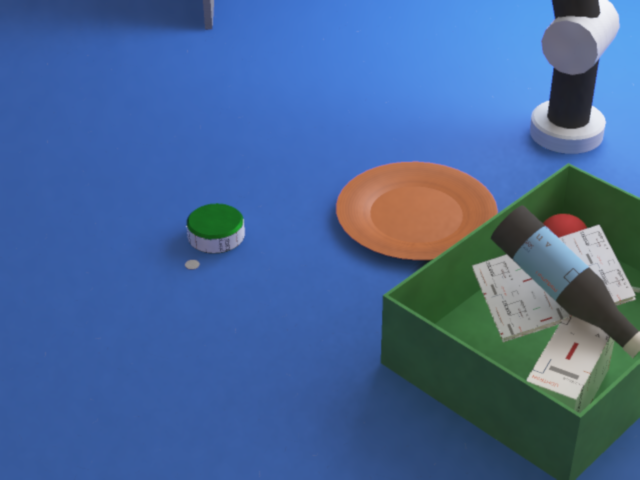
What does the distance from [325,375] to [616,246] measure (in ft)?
1.58

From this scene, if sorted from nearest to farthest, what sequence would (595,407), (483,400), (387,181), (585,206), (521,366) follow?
1. (595,407)
2. (483,400)
3. (521,366)
4. (585,206)
5. (387,181)

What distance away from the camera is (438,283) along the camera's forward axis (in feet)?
5.30

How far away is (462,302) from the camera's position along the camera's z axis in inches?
66.60

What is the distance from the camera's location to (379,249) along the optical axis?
5.799 ft

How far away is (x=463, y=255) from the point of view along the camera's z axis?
1.63m

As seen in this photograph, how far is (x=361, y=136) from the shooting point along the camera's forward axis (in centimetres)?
202.2

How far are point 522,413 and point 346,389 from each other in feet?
0.80

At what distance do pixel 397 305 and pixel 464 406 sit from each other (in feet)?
0.50

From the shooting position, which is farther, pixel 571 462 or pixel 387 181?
pixel 387 181

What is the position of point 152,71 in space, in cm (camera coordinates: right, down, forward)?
(-30.3, -30.4, 219.0)

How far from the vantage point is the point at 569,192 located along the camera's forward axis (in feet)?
5.81

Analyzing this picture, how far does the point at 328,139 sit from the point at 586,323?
2.104ft

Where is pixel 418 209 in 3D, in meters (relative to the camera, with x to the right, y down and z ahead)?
(0.151, -0.047, 1.858)

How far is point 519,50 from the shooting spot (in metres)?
2.24

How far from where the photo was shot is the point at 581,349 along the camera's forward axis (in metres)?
1.50

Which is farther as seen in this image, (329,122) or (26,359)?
(329,122)
